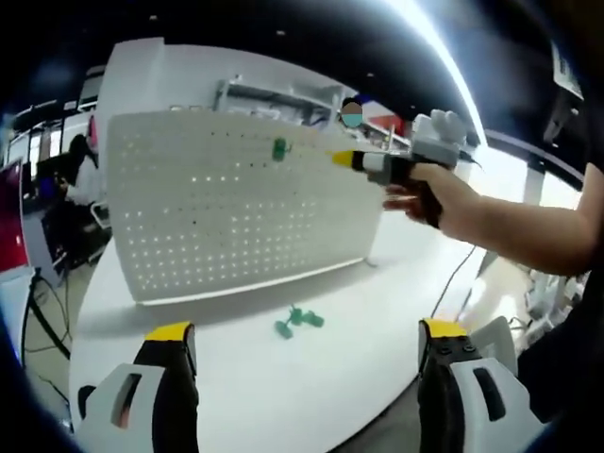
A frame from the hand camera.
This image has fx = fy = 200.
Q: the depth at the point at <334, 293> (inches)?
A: 19.4 inches
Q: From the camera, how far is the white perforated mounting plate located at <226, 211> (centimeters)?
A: 35.1 centimeters
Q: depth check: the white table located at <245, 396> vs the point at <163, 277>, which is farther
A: the point at <163, 277>
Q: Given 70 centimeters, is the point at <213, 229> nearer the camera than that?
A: yes
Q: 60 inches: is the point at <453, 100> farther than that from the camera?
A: yes
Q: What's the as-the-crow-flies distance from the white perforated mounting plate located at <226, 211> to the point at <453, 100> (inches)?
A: 170.3 inches
